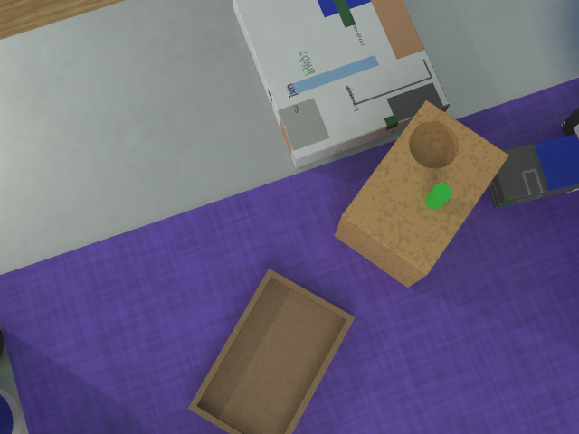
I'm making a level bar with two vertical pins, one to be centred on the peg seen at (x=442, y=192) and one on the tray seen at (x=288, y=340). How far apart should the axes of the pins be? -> approximately 144 mm
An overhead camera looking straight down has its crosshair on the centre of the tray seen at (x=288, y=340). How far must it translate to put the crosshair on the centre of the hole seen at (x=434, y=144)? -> approximately 174 mm
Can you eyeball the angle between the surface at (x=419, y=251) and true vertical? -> approximately 90 deg
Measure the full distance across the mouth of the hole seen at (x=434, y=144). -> approximately 33 mm
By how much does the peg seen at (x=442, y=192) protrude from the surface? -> approximately 23 mm
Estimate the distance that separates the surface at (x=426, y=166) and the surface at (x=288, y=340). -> approximately 154 mm
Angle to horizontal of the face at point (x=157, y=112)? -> approximately 0 deg
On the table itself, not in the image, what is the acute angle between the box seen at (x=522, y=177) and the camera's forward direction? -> approximately 76 deg
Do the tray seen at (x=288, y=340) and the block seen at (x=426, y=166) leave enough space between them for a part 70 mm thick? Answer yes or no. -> no
